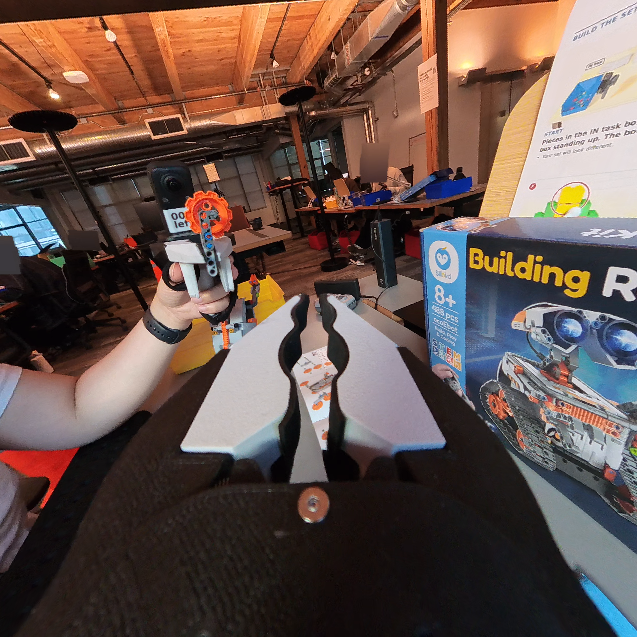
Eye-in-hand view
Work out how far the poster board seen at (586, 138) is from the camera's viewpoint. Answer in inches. About 9.7in.
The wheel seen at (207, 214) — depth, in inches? About 9.0in.
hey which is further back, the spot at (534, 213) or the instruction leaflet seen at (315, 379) The instruction leaflet seen at (315, 379).
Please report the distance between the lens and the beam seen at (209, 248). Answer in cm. About 23.0cm.
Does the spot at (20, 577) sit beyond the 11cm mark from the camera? Yes.
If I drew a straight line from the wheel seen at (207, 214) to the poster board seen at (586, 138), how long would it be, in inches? About 13.8in.
